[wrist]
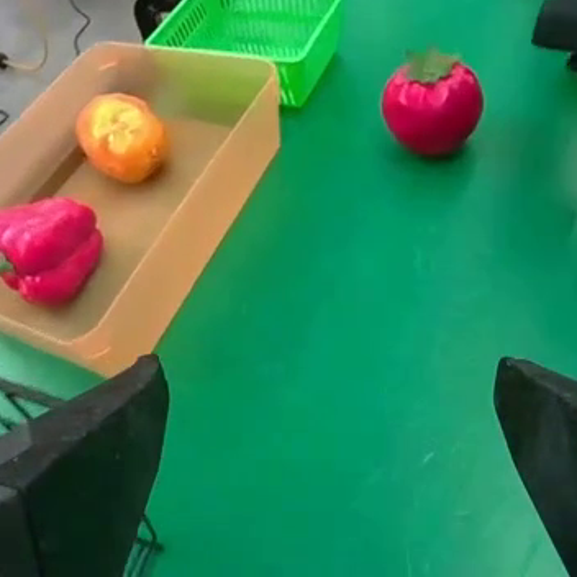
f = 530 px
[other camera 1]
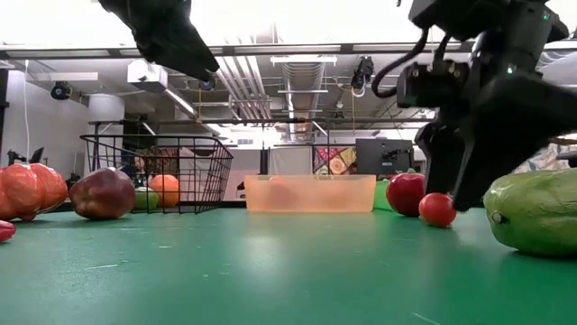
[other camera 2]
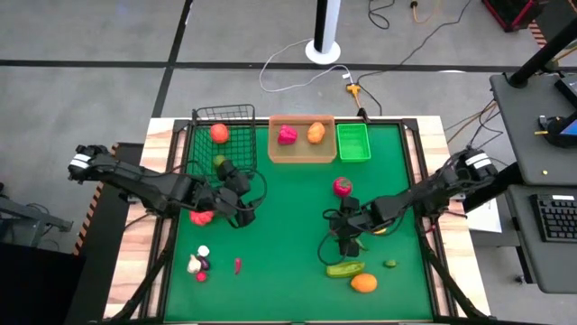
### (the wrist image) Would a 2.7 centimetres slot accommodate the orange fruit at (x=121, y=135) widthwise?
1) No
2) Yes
1

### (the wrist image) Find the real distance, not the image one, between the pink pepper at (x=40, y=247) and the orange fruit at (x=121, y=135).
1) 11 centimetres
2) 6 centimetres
1

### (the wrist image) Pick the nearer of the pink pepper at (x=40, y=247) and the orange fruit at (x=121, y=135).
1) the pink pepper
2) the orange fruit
1

